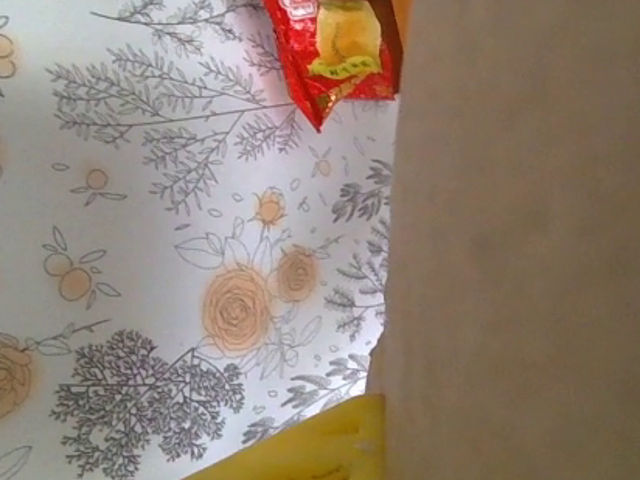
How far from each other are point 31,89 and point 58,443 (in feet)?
0.434

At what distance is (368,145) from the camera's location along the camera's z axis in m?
0.379

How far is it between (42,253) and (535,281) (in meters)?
0.220

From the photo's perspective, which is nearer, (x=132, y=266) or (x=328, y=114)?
(x=132, y=266)

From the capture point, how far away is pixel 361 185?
1.216 feet

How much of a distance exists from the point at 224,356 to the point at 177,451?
4.4cm

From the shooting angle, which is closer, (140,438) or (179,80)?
(140,438)

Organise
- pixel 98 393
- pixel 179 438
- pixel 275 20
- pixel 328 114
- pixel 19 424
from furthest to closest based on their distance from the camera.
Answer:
pixel 328 114 > pixel 275 20 > pixel 179 438 > pixel 98 393 > pixel 19 424

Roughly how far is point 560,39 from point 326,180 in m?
0.296

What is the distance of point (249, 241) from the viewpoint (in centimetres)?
30.7

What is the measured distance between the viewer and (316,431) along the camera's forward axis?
0.266 ft

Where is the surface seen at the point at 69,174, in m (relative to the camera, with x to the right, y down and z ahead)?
(-0.097, -0.026, 0.247)

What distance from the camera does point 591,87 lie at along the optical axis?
5.1 cm

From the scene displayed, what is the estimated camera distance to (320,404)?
33.2cm

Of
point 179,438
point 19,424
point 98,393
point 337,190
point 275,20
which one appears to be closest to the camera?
point 19,424

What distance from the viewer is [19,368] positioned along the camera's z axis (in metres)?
0.231

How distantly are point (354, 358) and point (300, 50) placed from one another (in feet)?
0.570

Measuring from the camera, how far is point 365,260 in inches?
14.48

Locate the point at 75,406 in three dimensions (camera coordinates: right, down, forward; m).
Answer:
(-0.091, 0.062, 0.243)

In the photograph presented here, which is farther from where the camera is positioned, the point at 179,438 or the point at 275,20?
the point at 275,20

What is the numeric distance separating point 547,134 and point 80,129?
0.755ft

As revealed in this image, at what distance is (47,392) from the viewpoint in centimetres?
23.7

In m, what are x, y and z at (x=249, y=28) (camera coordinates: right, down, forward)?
(-0.037, -0.111, 0.317)
